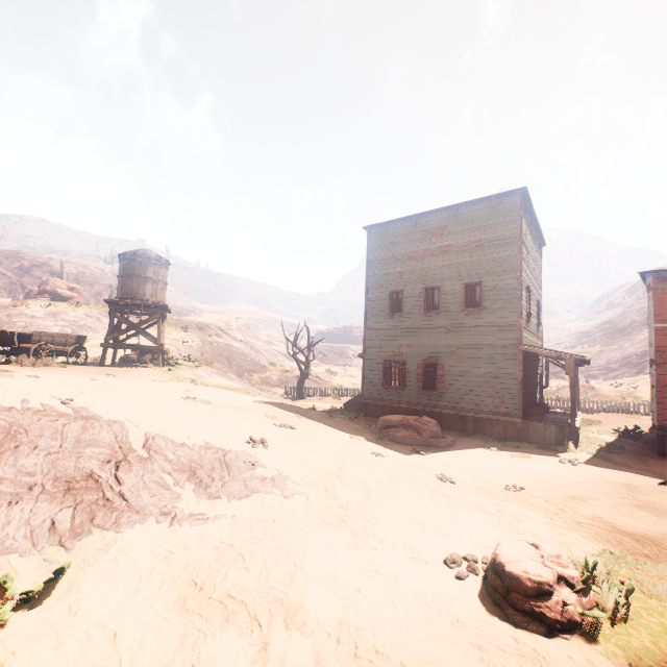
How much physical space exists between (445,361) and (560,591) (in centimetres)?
1256

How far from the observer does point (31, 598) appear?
4.14 meters

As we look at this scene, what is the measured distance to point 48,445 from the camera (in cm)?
600

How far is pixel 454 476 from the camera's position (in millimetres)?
9578

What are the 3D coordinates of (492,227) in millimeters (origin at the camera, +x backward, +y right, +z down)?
(-15609, 7439, -4951)

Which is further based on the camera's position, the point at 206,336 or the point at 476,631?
the point at 206,336

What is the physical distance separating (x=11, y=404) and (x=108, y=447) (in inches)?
76.9

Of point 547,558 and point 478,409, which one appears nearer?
point 547,558

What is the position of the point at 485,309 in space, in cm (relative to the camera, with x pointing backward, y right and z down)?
(-1549, 704, -114)

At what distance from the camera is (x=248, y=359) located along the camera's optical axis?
1480 inches

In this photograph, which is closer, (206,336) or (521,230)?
(521,230)

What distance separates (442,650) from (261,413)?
1056cm

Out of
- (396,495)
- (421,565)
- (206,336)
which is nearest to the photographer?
(421,565)

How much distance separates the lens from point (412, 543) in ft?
19.0

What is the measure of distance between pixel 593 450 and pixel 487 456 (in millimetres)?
4469

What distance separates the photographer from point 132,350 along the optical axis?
22.6 m

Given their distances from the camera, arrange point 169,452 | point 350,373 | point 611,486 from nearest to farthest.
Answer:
1. point 169,452
2. point 611,486
3. point 350,373

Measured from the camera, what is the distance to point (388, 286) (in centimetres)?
1870

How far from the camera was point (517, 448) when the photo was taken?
43.0 ft

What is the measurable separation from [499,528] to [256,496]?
493cm

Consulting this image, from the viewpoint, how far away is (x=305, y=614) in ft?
13.5

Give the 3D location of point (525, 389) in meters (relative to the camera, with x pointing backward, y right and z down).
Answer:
(-15.26, 8.80, 2.55)

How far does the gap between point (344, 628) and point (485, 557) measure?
2.79 meters
